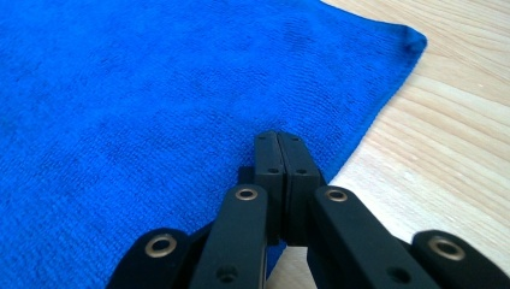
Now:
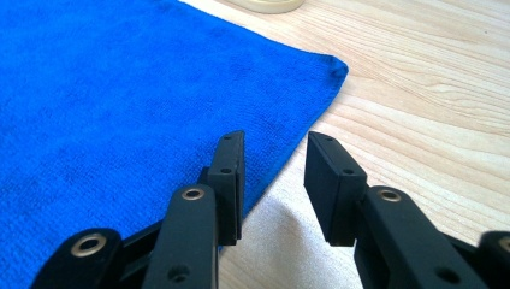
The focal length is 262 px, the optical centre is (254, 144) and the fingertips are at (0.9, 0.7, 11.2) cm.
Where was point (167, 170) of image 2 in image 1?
[223, 153]
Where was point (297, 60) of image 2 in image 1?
[360, 30]
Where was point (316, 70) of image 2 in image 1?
[384, 43]
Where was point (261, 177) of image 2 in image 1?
[326, 168]
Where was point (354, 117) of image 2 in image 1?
[425, 102]
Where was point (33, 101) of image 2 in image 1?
[65, 66]
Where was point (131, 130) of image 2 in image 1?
[177, 104]
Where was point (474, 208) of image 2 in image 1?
out of view
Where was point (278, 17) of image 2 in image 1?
out of view
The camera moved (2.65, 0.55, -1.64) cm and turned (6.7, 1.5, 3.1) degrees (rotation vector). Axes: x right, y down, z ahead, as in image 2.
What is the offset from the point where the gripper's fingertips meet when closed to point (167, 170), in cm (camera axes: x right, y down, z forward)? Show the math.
Same point in image 1: (223, 153)
Lens distortion: small
Without the rotation = (223, 153) rotated by (-6.7, -1.5, -3.1) degrees = (217, 186)
Shift in x = 217 - 167 = 50 px
Pixels from centre = 217 - 254 = -37 px
Depth = (focal length × move right - pixels from centre × move ahead) / shift = (262 × 2.65 - (-37) × (-1.64)) / 50 = (694.3 - 60.68) / 50 = 633.62 / 50 = 12.7 cm
Right of the camera = (x - centre x) × depth / focal length = (167 - 254) × 12.7 / 262 = -4.2 cm
Down from the camera = (y - centre y) × depth / focal length = (170 - 144) × 12.7 / 262 = 1.3 cm
From the fingertips = (right, down, depth) - fingertips = (-4.2, 1.3, 12.7) - (0.9, 0.7, 11.2) = (-5.1, 0.6, 1.5) cm
Between the fingers? no
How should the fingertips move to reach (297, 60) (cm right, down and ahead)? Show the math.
Same point in image 1: (360, 30)
Lens distortion: small
Without the rotation = (360, 30) rotated by (-6.7, -1.5, -3.1) degrees = (343, 61)
Shift in x = 343 - 297 = 46 px
Pixels from centre = 343 - 254 = 89 px
Depth = (focal length × move right - pixels from centre × move ahead) / shift = (262 × 2.65 - 89 × (-1.64)) / 46 = (694.3 - (-145.96)) / 46 = 840.26 / 46 = 18.3 cm
Right of the camera = (x - centre x) × depth / focal length = (297 - 254) × 18.3 / 262 = 3.0 cm
Down from the camera = (y - centre y) × depth / focal length = (60 - 144) × 18.3 / 262 = -5.9 cm
From the fingertips = (right, down, depth) - fingertips = (3.0, -5.9, 18.3) - (0.9, 0.7, 11.2) = (2.1, -6.6, 7.1) cm
Between the fingers? no
